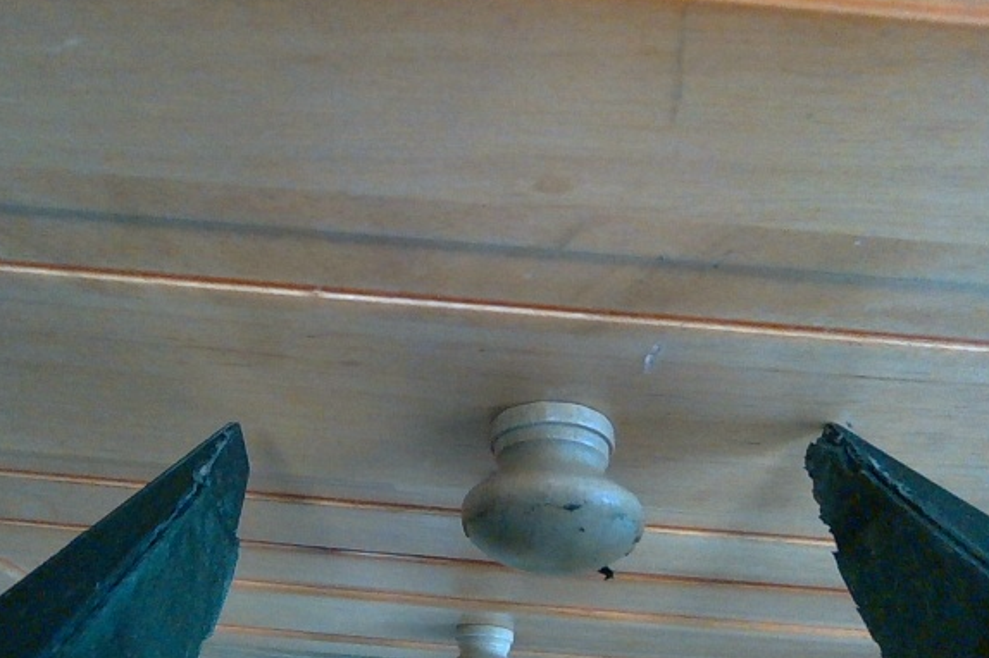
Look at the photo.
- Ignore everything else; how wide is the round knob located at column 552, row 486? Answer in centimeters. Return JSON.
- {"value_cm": 2.1}
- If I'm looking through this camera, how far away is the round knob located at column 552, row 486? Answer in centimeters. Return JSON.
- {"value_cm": 8.7}
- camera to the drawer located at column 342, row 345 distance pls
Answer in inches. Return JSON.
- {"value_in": 3.4}
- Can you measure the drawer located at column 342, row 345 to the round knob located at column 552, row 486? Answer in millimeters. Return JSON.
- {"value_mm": 32}
